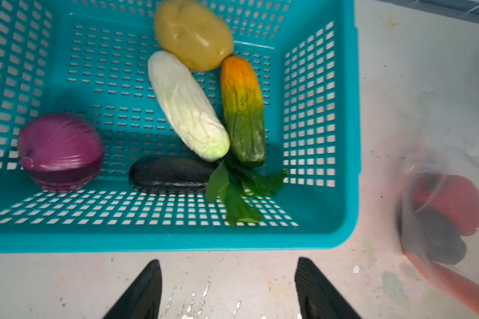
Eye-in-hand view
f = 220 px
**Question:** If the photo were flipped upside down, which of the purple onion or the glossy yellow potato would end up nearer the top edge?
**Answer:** The purple onion.

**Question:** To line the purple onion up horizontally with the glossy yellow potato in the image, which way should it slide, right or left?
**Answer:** Right.

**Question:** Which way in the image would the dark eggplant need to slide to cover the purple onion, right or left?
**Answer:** Left.

